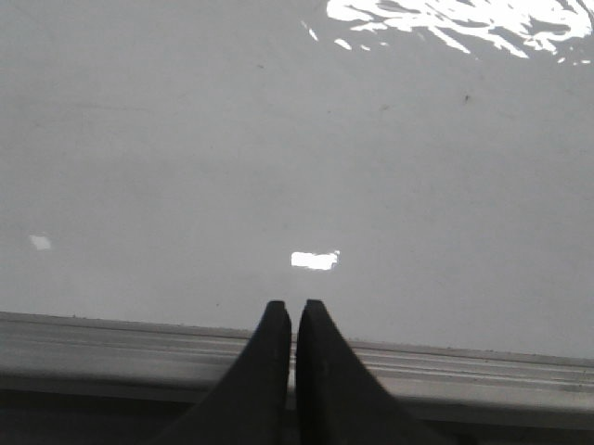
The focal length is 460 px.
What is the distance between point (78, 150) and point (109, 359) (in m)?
0.072

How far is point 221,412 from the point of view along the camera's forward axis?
6.8 cm

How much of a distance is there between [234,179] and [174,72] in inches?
1.71

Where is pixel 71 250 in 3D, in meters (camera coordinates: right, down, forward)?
(-0.077, 0.016, 0.158)

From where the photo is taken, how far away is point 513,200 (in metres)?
0.164

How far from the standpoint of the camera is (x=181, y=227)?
15.9cm

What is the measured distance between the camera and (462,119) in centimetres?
16.7

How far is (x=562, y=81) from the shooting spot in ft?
0.570

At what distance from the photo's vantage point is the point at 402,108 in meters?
0.165

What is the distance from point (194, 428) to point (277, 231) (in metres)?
0.099

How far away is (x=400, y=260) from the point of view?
0.162 m

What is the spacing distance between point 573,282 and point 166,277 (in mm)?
142

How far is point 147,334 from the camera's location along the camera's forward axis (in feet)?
0.508

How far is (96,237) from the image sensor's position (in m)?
0.159

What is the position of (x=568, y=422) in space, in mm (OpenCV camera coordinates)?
(94, 76, 159)

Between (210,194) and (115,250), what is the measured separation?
0.038 meters

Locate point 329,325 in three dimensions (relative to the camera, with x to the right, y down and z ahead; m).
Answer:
(0.007, 0.026, 0.097)

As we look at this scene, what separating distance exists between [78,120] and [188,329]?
0.082 meters
